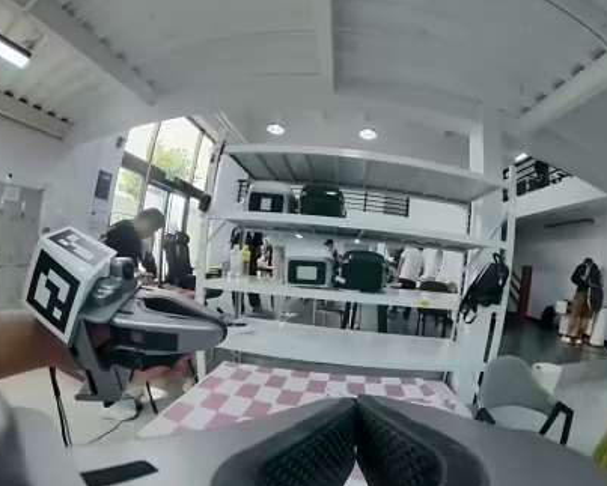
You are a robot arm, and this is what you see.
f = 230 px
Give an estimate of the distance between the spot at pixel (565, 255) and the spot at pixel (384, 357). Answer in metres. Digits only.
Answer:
4.78
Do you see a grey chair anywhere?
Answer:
yes
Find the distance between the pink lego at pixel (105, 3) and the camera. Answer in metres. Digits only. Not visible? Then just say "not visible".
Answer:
not visible
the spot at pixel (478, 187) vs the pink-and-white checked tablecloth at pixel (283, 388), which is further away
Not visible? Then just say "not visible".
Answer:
spot at pixel (478, 187)
